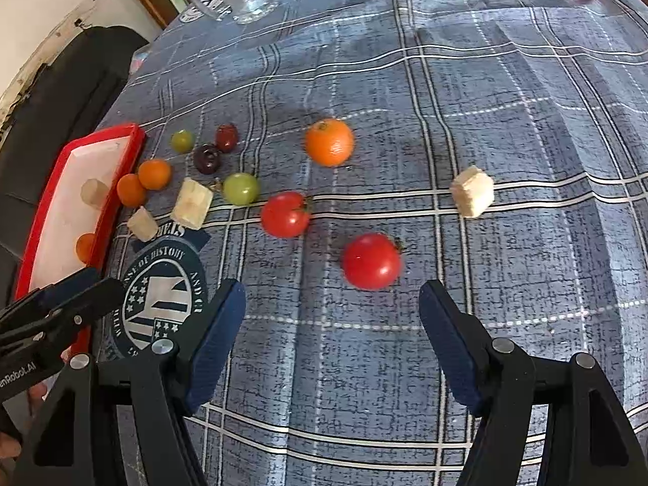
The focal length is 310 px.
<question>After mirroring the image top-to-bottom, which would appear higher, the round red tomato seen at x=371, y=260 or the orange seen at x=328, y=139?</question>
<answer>The round red tomato</answer>
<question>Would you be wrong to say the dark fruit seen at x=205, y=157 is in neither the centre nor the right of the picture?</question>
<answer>No</answer>
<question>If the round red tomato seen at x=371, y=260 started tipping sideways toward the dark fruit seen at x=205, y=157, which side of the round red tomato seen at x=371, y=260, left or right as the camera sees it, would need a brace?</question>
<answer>Left</answer>
